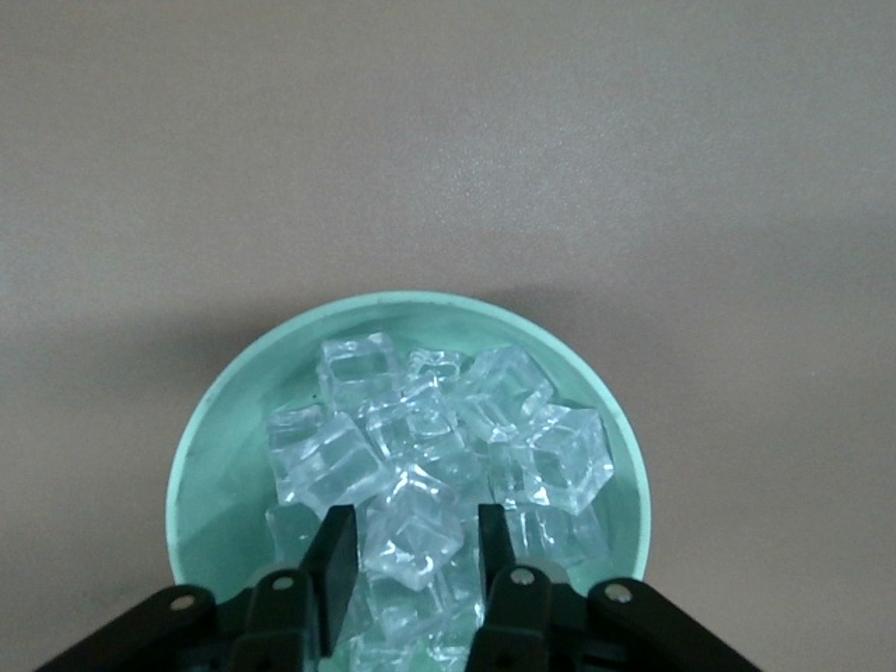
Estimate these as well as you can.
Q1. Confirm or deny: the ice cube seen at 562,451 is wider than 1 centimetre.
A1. yes

